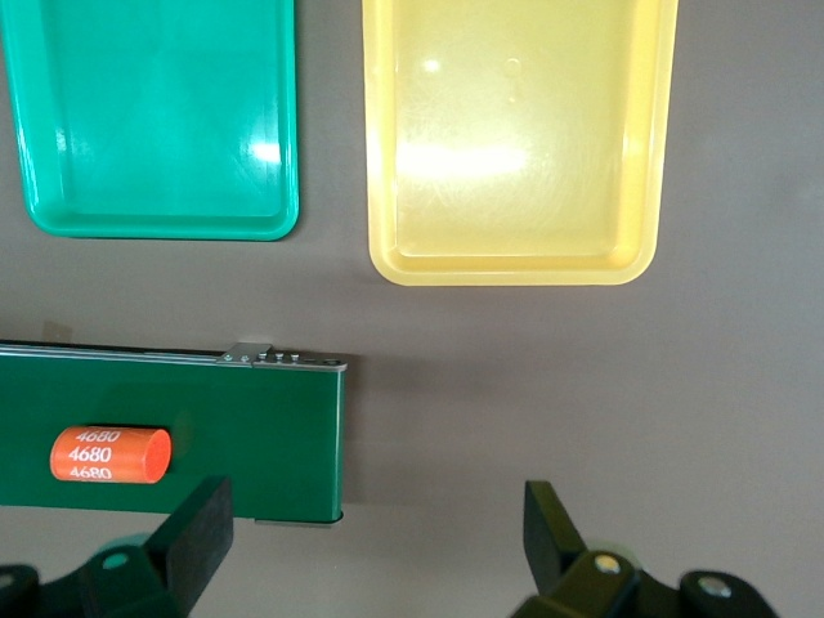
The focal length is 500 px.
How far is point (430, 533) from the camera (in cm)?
54.5
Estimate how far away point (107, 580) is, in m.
0.099
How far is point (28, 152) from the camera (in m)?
0.450
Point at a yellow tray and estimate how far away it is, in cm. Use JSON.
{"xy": [515, 143], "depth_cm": 46.3}
